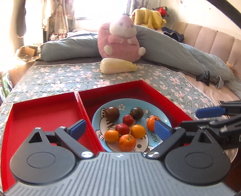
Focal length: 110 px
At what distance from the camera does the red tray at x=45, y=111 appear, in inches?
around 11.5 inches
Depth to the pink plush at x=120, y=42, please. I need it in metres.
around 0.658 metres
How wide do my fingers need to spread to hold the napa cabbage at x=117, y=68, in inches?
around 3.0 inches
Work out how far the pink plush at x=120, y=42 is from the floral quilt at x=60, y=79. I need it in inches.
around 16.9 inches
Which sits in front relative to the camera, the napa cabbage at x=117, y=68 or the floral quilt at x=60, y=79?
the floral quilt
